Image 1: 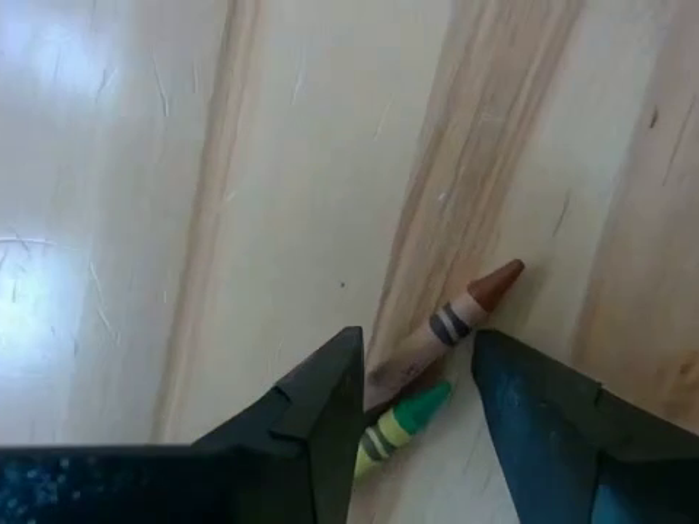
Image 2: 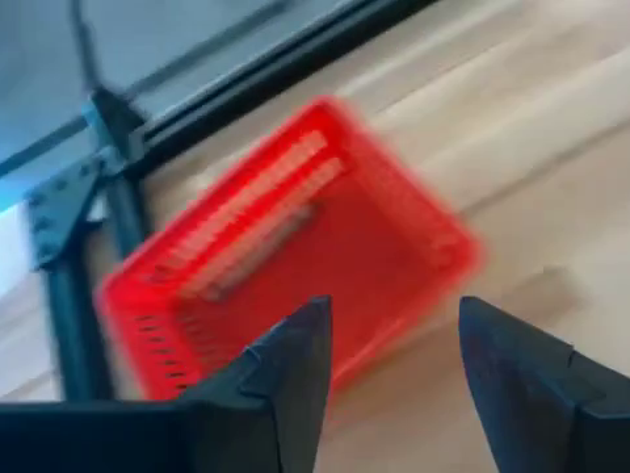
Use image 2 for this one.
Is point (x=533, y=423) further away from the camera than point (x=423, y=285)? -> No
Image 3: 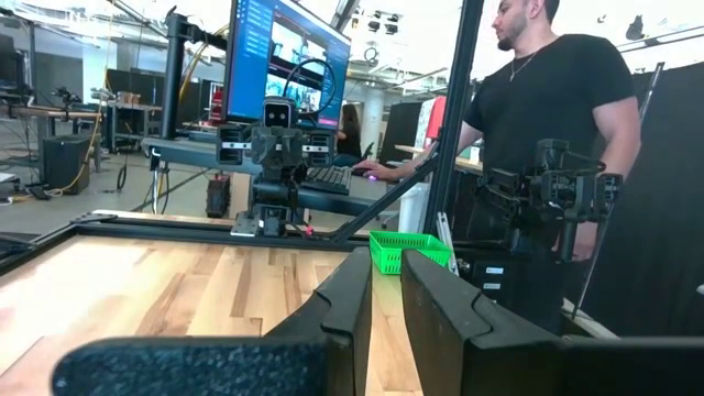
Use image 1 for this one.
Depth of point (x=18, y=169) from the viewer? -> 0.145 m
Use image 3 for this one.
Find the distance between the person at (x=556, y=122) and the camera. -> 0.906 m
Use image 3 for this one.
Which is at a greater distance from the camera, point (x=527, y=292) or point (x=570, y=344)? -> Point (x=527, y=292)
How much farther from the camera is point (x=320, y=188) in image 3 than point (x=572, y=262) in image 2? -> 0.899 m
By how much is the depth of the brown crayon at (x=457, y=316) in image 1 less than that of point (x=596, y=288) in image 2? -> 0.092 m
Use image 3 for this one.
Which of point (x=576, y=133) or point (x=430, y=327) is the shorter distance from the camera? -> Point (x=430, y=327)
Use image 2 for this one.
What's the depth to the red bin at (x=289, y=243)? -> 0.254 m
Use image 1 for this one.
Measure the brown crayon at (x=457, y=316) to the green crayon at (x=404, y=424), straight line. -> 0.027 m
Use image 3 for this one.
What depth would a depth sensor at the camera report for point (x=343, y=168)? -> 1.490 m
